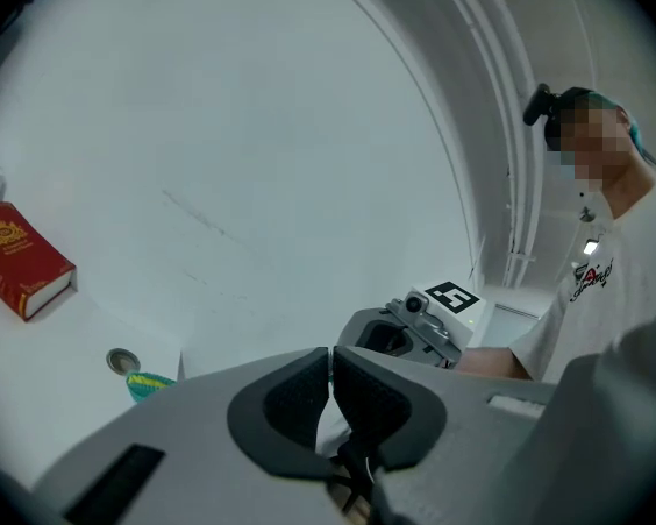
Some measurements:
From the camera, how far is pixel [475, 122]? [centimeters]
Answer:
107.3 centimeters
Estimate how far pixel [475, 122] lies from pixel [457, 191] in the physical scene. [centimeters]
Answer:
94.3 centimeters
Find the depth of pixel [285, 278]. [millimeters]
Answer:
473 millimeters
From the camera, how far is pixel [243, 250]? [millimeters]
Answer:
397 millimeters
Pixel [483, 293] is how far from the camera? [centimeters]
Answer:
235.9 centimeters
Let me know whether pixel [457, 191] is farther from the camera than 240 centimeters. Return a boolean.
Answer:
False
